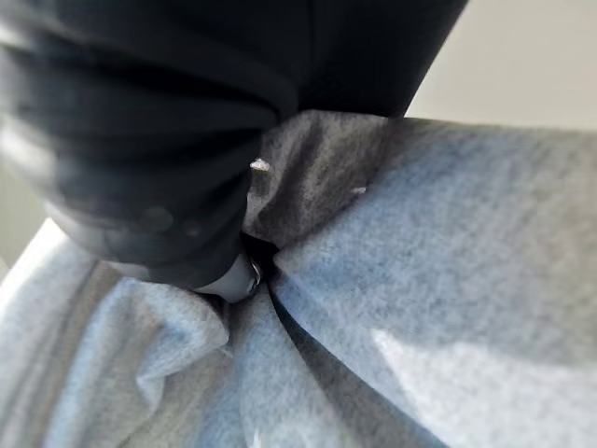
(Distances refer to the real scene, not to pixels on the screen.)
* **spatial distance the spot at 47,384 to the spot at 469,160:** 11.9 centimetres.
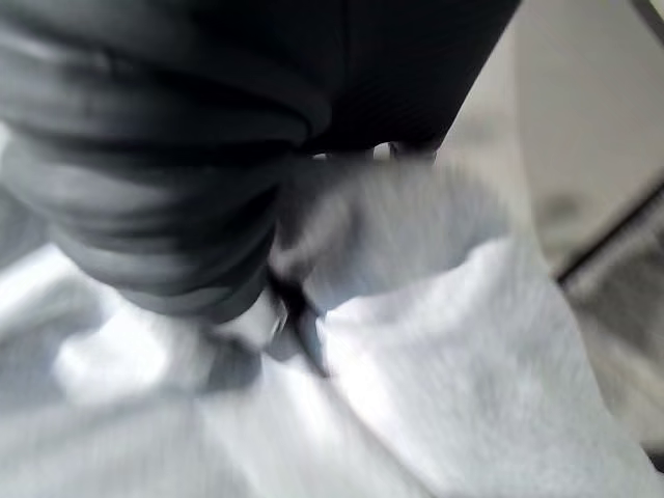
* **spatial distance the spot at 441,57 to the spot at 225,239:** 5.9 centimetres.
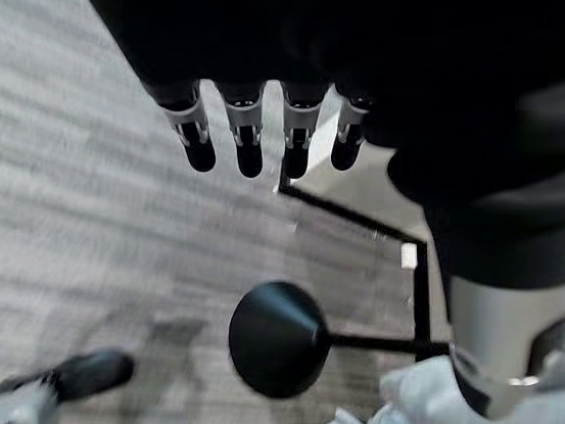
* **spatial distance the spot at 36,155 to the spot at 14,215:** 11.3 centimetres.
